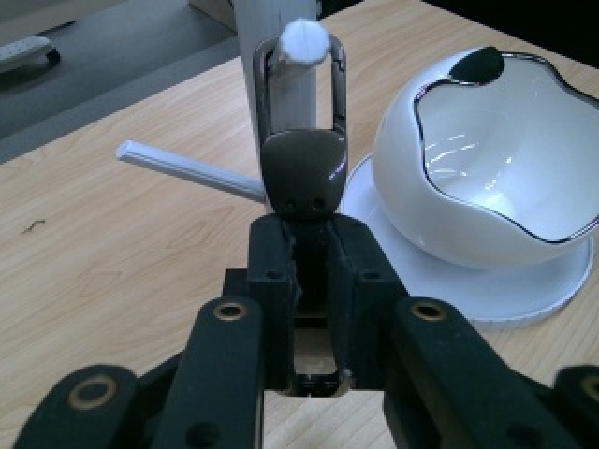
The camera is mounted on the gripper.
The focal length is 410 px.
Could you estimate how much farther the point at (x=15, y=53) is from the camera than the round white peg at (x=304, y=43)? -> About 1387 millimeters.
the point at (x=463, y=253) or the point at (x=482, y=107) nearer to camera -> Going with the point at (x=463, y=253).
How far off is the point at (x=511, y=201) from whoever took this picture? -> 293 millimeters.
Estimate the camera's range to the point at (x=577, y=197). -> It's 253 millimeters away.
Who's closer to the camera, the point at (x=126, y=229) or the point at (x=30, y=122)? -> The point at (x=126, y=229).
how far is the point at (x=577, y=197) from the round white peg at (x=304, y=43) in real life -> About 236 millimeters, straight-line.
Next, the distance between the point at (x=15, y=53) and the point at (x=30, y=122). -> approx 334 millimeters
